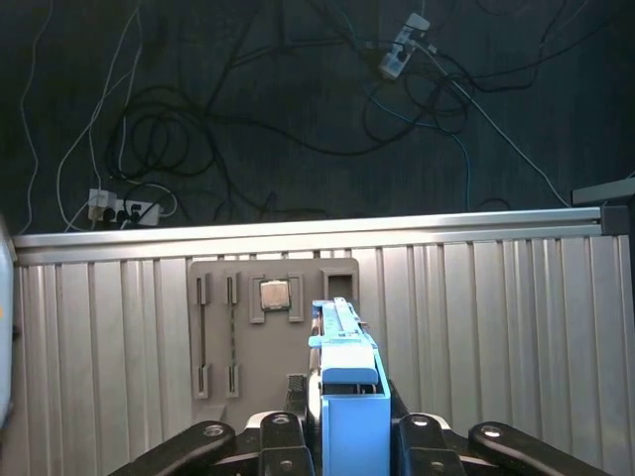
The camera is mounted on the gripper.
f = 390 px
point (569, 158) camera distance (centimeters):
138.8
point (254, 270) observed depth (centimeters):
48.0
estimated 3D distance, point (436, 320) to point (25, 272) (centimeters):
51.7
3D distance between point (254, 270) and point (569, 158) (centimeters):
137.4
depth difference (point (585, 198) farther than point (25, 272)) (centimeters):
85.5
